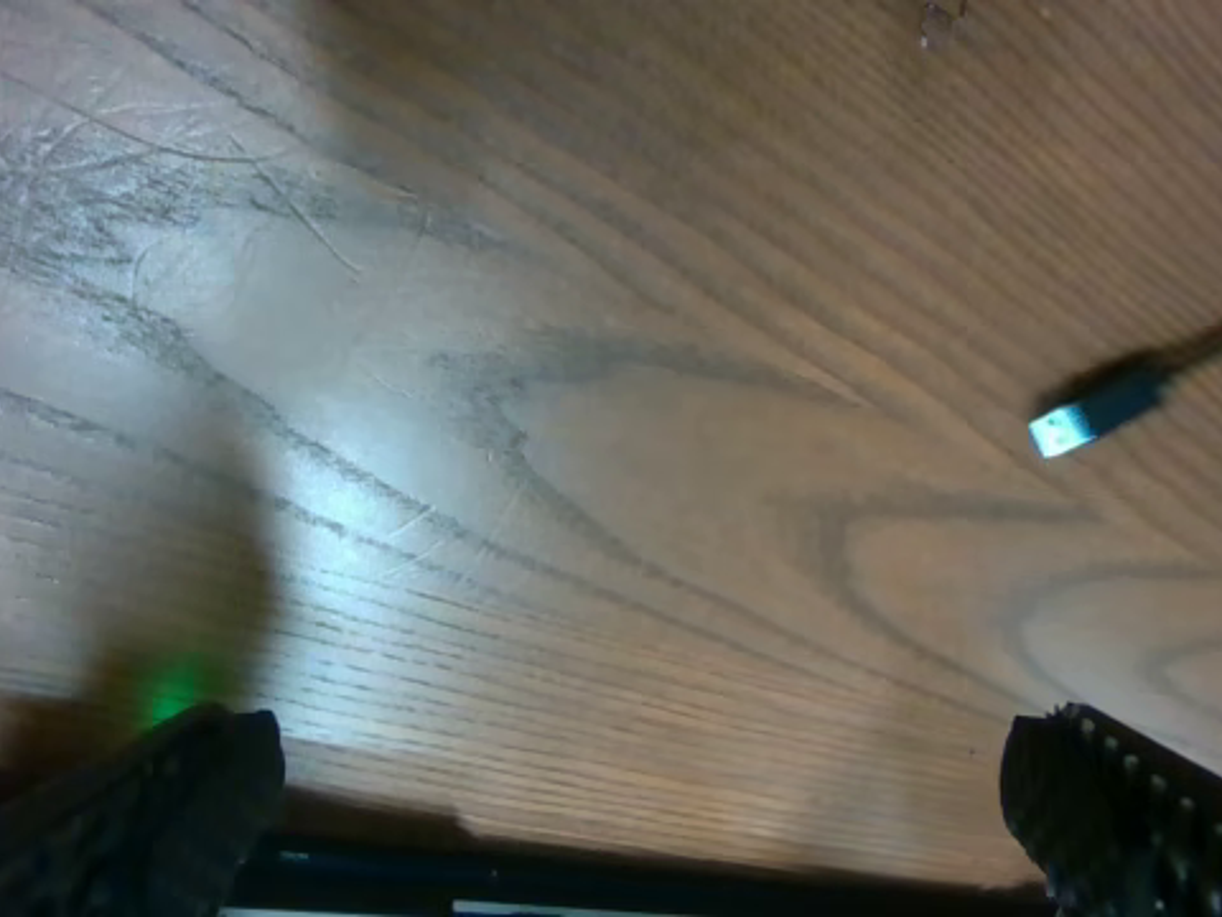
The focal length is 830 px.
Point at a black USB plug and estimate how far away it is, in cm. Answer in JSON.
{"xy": [1113, 393], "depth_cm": 24.3}
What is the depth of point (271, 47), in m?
0.147
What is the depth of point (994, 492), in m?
0.258
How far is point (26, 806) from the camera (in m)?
0.067
